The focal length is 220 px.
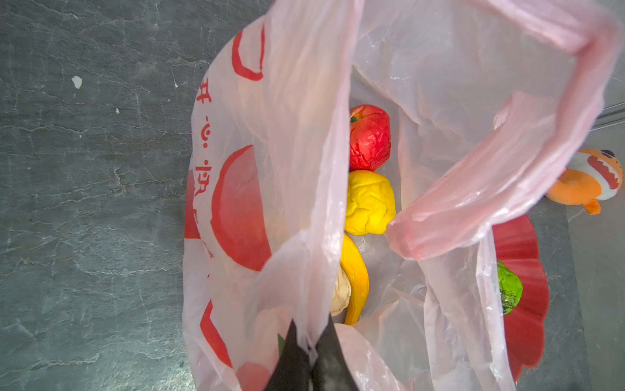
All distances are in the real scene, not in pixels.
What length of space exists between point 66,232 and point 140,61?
5.90 inches

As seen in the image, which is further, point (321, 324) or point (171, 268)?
point (171, 268)

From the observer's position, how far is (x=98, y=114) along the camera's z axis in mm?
184

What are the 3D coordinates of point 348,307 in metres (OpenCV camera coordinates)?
(0.038, 0.113, 0.224)

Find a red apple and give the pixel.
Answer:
(370,137)

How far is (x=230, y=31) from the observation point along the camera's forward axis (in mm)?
248

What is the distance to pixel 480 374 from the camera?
0.122 metres

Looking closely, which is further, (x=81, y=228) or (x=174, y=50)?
(x=174, y=50)

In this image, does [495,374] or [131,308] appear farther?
[131,308]

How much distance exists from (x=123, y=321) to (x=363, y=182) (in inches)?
8.88

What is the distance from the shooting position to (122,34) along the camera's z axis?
7.94 inches

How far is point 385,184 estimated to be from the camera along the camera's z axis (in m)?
0.210

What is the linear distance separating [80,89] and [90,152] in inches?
2.02

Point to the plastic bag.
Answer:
(303, 170)

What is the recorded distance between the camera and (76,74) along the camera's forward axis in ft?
0.599

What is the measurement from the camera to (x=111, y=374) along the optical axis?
0.163m

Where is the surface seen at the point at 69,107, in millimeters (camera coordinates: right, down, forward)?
(-198, -62, 177)

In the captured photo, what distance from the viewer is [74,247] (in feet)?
0.543

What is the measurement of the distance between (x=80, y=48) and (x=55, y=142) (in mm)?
81
